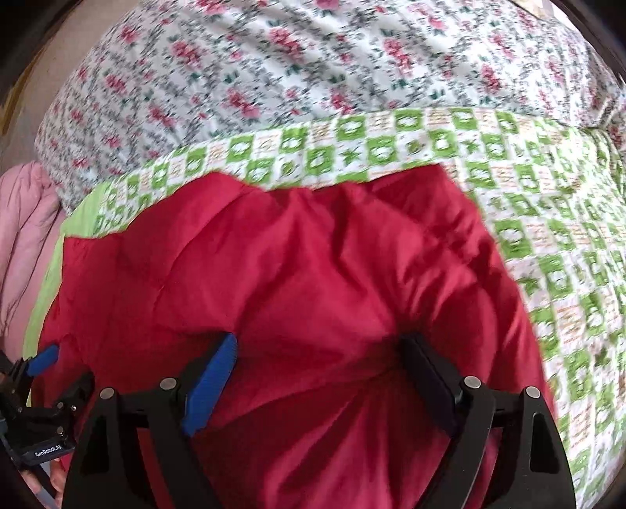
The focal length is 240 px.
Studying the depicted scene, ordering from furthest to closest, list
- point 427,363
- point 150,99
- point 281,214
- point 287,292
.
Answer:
1. point 150,99
2. point 281,214
3. point 287,292
4. point 427,363

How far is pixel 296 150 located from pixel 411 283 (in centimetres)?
26.0

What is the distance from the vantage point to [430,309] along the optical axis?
0.347 ft

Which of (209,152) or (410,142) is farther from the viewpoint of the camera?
(209,152)

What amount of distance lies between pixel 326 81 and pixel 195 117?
0.210 meters

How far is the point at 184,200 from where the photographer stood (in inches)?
5.18

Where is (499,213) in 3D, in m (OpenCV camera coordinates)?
(0.190, -0.056, 0.194)

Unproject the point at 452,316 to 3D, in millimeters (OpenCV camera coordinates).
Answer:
(64, 24, 101)

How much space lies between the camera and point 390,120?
0.879ft

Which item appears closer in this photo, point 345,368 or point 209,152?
point 345,368

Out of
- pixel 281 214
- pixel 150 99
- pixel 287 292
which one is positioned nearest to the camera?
pixel 287 292

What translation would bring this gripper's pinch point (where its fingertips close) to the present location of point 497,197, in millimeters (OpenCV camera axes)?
(200, -114, 76)

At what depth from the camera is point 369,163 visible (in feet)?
0.868

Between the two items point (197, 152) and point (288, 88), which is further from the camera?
point (197, 152)

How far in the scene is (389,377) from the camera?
9.8 cm

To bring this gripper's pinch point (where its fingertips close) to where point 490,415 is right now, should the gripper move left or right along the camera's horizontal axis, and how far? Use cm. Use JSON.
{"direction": "right", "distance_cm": 5.1}

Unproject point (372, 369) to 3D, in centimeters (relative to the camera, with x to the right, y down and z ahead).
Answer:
(2.5, 4.6, 10.0)

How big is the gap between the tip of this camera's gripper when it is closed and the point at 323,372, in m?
0.033

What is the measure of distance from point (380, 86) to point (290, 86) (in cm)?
12.5

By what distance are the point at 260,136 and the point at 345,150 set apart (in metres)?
0.131

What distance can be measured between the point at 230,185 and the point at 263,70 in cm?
23.9

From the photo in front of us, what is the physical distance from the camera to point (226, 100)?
0.276m

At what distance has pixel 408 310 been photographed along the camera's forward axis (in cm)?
10.8

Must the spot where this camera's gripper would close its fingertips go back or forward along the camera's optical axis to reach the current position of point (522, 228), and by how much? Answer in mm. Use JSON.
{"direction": "forward", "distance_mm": 48}

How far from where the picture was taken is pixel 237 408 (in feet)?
0.288

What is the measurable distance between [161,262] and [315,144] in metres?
0.252

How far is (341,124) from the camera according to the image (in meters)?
0.287
